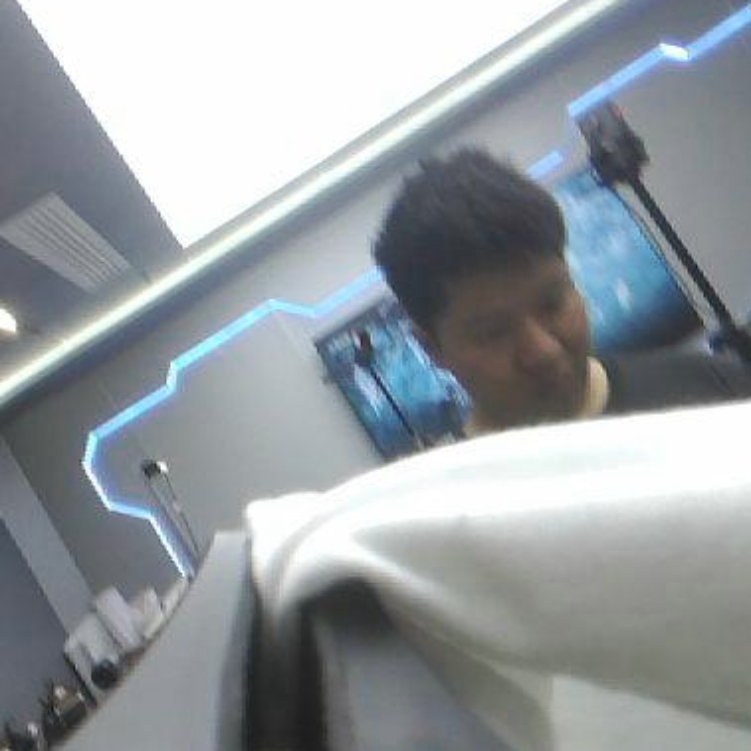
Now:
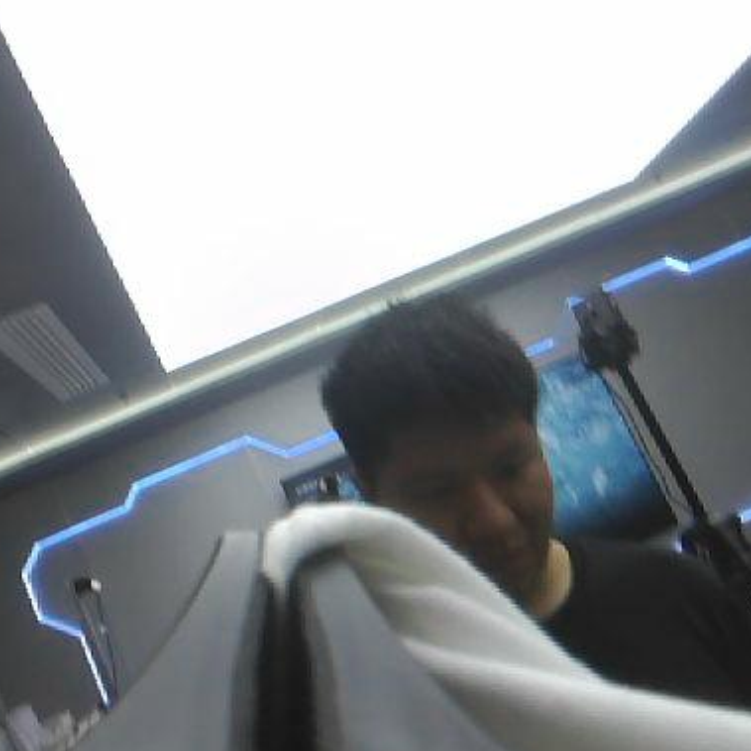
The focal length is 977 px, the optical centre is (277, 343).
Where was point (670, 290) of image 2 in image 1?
[670, 82]
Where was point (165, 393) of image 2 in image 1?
[185, 268]
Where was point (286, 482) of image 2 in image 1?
[318, 341]
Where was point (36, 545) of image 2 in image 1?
[91, 437]
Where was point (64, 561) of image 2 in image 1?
[120, 448]
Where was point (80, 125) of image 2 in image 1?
[61, 13]
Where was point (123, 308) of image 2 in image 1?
[132, 190]
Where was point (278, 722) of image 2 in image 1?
on the gripper
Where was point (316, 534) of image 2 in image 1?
moved
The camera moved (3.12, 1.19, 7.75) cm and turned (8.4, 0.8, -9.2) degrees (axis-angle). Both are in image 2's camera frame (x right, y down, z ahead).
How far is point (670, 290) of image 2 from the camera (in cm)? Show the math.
Same point in image 1: (670, 82)
Lens distortion: small
With the camera's turn undone = (670, 82) rotated by (-8.4, -0.8, 9.2) degrees = (670, 294)
Disparity in y = 294 − 290 = 4 px, too small to triangulate
Depth ≈ 474.4 cm
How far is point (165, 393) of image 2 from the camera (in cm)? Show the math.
Same point in image 1: (185, 268)
Lens distortion: small
With the camera's turn undone = (185, 268) rotated by (-8.4, -0.8, 9.2) degrees = (173, 396)
Disparity in x = 173 − 165 = 8 px, too small to triangulate
Depth ≈ 469.7 cm
